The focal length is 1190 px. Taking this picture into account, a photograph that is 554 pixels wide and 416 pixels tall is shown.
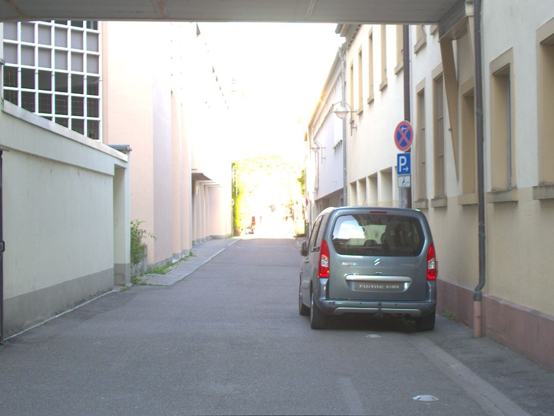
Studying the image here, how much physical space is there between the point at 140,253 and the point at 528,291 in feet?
50.8

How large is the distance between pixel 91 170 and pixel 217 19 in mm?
4836

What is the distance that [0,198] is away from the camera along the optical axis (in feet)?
46.1

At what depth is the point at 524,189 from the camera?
13475 mm

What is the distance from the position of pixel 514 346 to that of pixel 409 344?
1.98 m

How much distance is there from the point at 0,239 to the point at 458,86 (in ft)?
24.1

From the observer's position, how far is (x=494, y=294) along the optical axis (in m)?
15.7

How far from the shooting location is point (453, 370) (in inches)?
521

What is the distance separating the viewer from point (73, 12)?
16697 mm

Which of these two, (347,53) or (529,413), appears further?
(347,53)

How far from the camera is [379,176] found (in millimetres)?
33256

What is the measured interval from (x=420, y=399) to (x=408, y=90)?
1620 centimetres

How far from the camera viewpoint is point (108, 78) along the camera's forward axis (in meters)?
32.8

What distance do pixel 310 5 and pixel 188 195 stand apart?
26.9 m

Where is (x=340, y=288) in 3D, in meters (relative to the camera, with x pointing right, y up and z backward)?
(0.89, -1.12, -16.57)

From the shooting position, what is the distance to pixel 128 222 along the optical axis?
27075 millimetres

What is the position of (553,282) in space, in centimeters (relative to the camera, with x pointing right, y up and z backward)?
(287, -77, -1230)

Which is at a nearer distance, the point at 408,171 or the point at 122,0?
the point at 122,0

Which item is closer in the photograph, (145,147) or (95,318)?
(95,318)

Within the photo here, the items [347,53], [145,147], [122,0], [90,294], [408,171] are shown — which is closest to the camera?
[122,0]

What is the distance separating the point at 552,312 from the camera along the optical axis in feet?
40.3

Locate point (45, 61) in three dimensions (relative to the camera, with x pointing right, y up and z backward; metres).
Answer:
(-6.06, 3.82, -31.10)

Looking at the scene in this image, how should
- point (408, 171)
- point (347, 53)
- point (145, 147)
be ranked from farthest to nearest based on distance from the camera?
1. point (347, 53)
2. point (145, 147)
3. point (408, 171)
